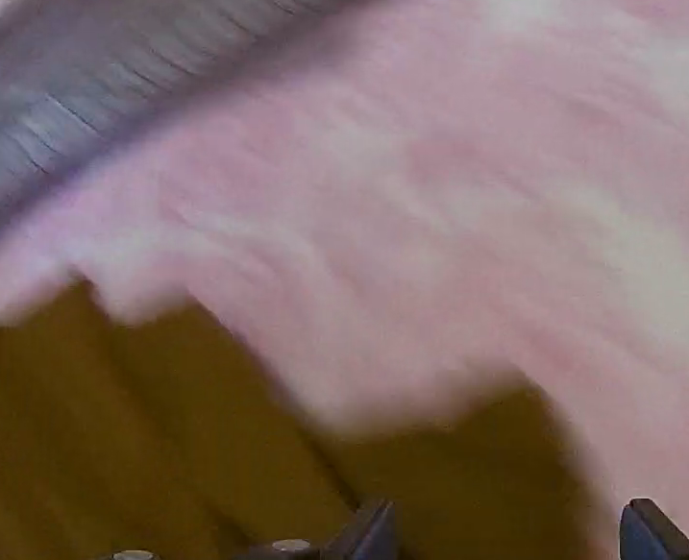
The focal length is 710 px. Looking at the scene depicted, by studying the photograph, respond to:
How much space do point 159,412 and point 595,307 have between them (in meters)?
0.217

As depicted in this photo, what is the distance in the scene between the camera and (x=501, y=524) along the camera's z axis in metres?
0.238

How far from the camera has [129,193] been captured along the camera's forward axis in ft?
1.597

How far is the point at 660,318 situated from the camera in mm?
263

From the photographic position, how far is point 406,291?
1.085 feet

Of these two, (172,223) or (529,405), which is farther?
(172,223)

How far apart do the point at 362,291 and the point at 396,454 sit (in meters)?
0.093

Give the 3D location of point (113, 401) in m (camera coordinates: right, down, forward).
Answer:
(-0.127, 0.063, 0.369)

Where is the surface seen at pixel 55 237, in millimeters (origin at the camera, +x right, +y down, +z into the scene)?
(-220, -34, 507)

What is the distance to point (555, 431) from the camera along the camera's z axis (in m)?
0.257

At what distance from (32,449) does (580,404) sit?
0.997 feet

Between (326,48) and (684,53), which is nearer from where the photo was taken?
(684,53)

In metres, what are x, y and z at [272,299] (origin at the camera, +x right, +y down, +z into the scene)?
(-0.037, 0.010, 0.368)

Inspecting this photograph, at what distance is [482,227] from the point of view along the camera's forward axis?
0.331 metres

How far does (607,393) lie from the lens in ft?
0.843

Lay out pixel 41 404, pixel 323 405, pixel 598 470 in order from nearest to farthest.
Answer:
1. pixel 598 470
2. pixel 323 405
3. pixel 41 404

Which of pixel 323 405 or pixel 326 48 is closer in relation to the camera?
pixel 323 405

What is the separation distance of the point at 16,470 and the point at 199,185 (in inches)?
8.17

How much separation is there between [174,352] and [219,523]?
10.4 centimetres

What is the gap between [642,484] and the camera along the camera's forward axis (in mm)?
231

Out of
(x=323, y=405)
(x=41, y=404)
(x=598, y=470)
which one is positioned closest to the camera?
(x=598, y=470)

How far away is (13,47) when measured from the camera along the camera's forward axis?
1.330ft

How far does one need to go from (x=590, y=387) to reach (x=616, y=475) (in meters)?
0.038
